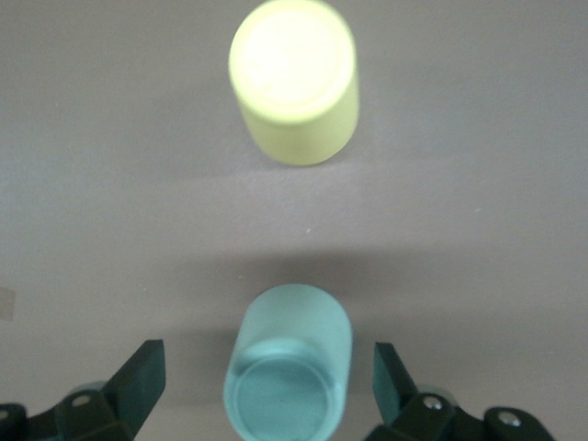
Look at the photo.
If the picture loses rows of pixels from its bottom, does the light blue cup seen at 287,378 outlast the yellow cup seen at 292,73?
No.
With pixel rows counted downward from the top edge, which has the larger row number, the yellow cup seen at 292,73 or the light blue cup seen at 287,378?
The light blue cup.
